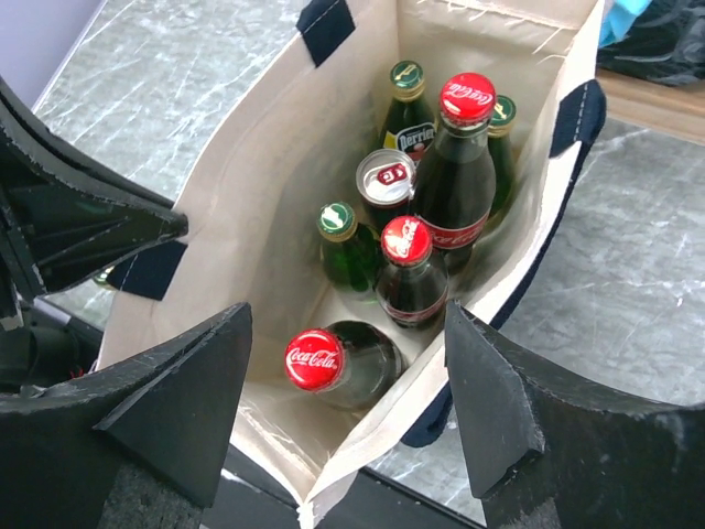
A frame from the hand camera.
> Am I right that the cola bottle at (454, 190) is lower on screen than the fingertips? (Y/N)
N.
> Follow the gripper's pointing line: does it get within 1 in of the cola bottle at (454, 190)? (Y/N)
N.
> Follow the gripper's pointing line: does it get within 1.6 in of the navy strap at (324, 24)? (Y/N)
Y.
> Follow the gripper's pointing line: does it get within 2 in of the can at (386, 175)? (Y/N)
N.
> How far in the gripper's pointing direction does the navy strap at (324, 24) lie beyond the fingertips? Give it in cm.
Approximately 20.7 cm.
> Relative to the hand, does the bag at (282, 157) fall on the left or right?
Easy: left.
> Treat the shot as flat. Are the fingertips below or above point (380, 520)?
In the shot, the fingertips are above point (380, 520).
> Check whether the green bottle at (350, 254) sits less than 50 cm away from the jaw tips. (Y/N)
Y.
